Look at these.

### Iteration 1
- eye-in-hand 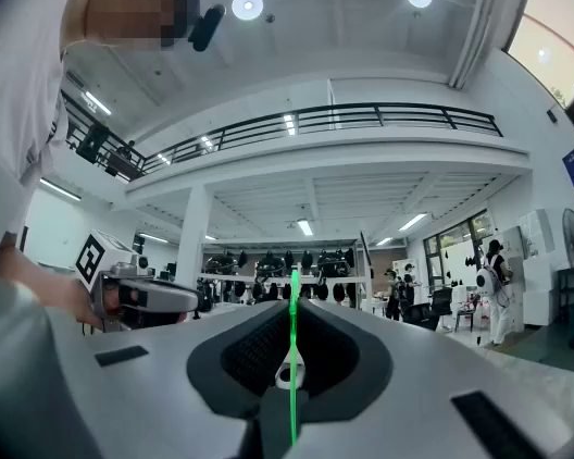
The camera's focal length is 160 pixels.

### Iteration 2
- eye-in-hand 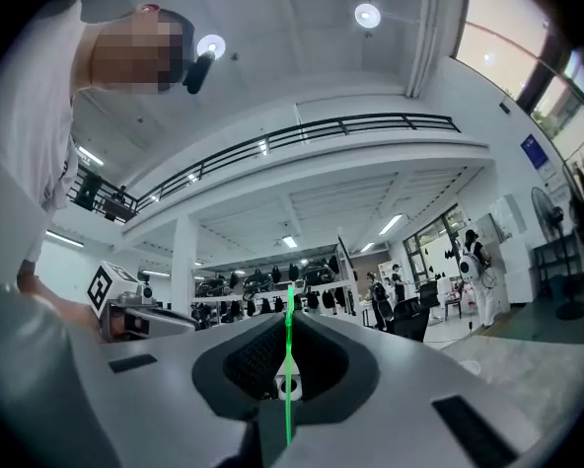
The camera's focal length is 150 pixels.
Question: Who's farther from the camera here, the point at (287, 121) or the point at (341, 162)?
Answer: The more distant is the point at (287, 121).

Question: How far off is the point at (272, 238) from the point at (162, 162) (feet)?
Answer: Around 13.7 ft.

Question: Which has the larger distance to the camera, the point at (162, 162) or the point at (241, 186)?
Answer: It would be the point at (162, 162).

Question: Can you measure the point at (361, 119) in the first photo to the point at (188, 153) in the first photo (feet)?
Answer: Roughly 10.5 ft in a straight line.

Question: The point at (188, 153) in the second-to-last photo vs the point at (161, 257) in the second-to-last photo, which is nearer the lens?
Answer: The point at (188, 153) in the second-to-last photo, by the look of it.

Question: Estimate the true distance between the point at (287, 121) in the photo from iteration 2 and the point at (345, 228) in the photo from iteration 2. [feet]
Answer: Approximately 11.3 ft.

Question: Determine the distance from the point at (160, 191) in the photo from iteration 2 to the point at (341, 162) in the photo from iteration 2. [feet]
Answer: They're about 12.7 ft apart.

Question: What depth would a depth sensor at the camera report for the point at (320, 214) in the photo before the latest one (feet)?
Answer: Roughly 12.6 ft.

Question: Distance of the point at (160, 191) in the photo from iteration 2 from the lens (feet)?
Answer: It's about 9.2 ft away.

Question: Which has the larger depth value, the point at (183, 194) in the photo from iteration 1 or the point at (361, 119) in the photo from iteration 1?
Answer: Looks like the point at (183, 194) in the photo from iteration 1.

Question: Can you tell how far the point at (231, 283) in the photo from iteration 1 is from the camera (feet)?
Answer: 8.1 ft, roughly.

